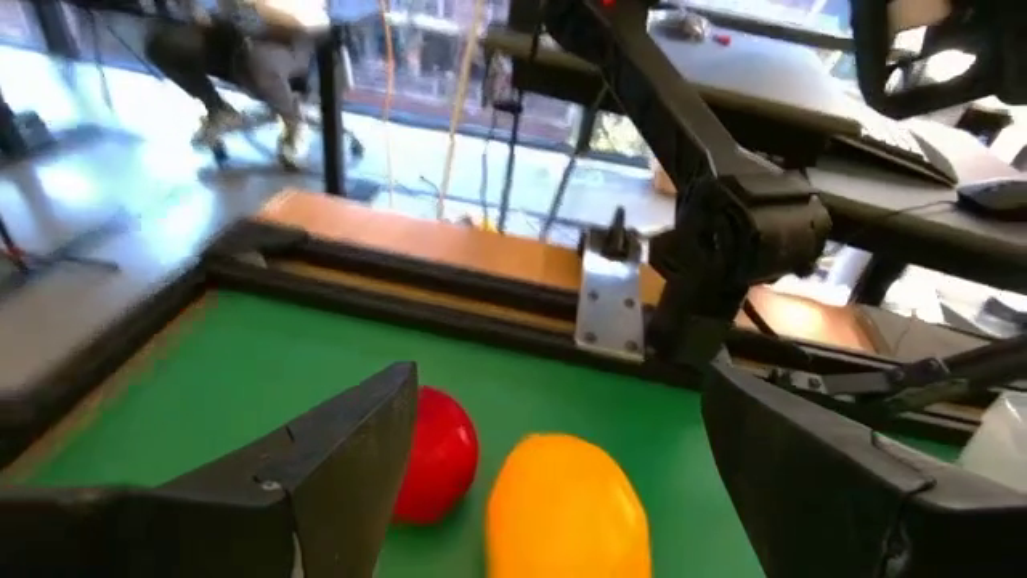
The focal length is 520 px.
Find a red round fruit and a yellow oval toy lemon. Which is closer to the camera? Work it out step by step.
Red round fruit: pixel (443, 450), depth ≈ 24.9 cm
Yellow oval toy lemon: pixel (565, 514), depth ≈ 21.6 cm
Comparison: 21.6 < 24.9
Closer: yellow oval toy lemon
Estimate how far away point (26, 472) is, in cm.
25.9
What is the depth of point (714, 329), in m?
0.360
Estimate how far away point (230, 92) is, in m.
2.195
